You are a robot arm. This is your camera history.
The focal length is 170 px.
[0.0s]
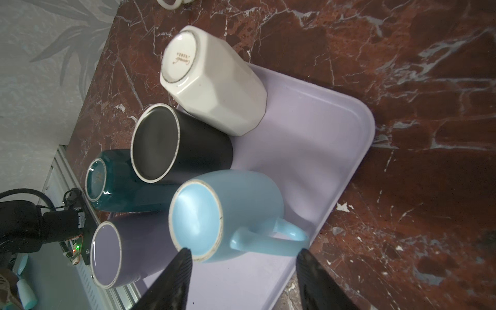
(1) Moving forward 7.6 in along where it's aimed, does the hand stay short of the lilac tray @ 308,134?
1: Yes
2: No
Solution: 2
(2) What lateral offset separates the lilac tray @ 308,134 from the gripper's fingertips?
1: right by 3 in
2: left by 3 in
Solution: 1
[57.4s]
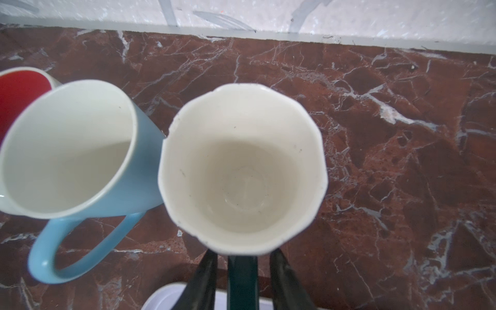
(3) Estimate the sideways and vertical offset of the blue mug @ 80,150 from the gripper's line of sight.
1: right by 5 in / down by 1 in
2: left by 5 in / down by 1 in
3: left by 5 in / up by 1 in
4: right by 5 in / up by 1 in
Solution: 3
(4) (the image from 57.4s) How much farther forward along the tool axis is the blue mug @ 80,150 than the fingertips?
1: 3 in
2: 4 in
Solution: 1
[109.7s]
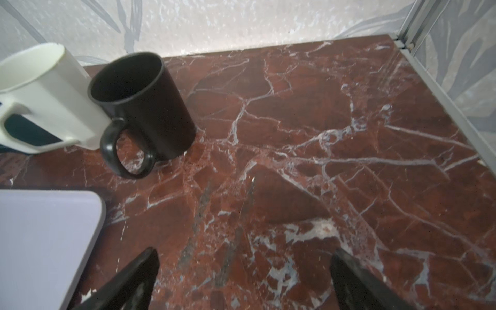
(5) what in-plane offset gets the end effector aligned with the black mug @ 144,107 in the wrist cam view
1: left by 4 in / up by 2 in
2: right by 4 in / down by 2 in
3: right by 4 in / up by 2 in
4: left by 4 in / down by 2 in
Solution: 1
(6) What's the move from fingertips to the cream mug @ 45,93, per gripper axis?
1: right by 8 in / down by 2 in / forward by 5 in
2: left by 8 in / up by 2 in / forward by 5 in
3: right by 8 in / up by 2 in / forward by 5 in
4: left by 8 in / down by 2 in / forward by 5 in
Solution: 2
